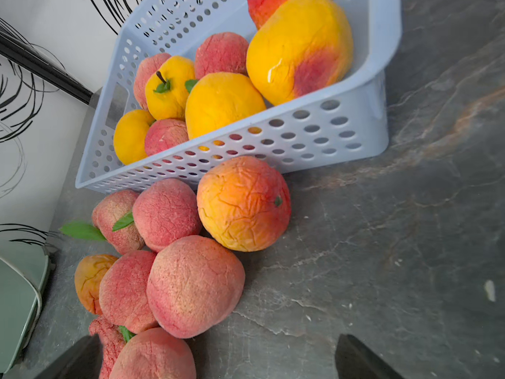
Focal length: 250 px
fingertips → the orange-yellow peach at <244, 209>: 7.8 centimeters.
L/R of the pink peach at <166, 218> w.r.t. gripper: Left.
tip-to-basket at <327, 128> offset: 6.0 centimeters to the right; 6.3 centimeters up; 8.1 centimeters forward.
the orange peach at <157, 360> position wrt fingertips: 4.6 centimeters to the left; 8.6 centimeters down; 5.0 centimeters forward.
tool tip to the pink peach at <166, 218> along axis: 12.2 centimeters.
